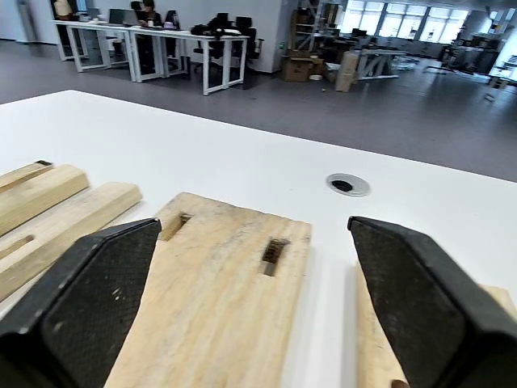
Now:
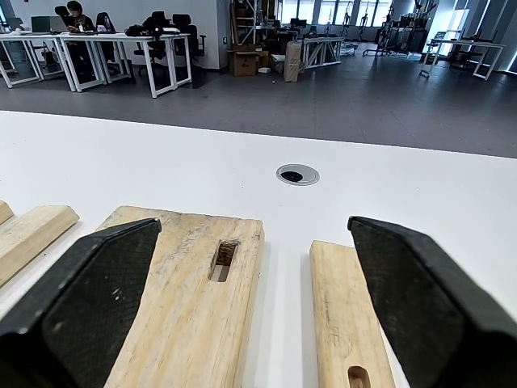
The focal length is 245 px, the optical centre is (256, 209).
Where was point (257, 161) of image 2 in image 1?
[307, 166]
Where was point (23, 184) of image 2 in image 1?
[96, 160]
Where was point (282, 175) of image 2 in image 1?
[332, 183]
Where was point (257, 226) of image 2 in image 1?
[307, 229]
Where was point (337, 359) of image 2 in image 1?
[380, 370]
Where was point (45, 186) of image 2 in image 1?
[114, 164]
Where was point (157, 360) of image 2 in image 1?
[210, 336]
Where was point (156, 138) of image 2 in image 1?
[212, 133]
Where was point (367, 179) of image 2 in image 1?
[422, 200]
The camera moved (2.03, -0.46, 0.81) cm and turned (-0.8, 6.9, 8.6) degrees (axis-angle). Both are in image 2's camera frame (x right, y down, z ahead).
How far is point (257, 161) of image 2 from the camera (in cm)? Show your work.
In image 1: (307, 166)
Lens distortion: small
Without the rotation = (307, 166) rotated by (0.8, -6.9, -8.6) degrees = (270, 158)
Parallax in x = 270 - 257 = 13 px
Pixels from centre = 270 - 256 = 14 px
Depth = (focal length * move right - pixels from centre * move ahead) / parallax = (245 * 2.03 - 14 * 0.81) / 13 = (497.35 - 11.34) / 13 = 486.01 / 13 = 37.4 cm
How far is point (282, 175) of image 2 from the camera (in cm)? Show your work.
In image 1: (332, 183)
Lens distortion: small
Without the rotation = (332, 183) rotated by (0.8, -6.9, -8.6) degrees = (296, 172)
Parallax in x = 296 - 282 = 14 px
Pixels from centre = 296 - 256 = 40 px
Depth = (focal length * move right - pixels from centre * move ahead) / parallax = (245 * 2.03 - 40 * 0.81) / 14 = (497.35 - 32.4) / 14 = 464.95 / 14 = 33.2 cm
